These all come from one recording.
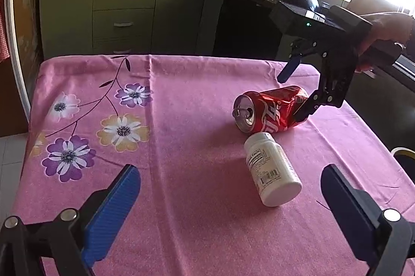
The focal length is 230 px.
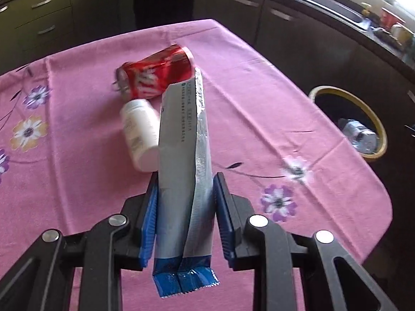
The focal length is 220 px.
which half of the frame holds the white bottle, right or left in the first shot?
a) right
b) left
a
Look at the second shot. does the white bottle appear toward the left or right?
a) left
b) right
a
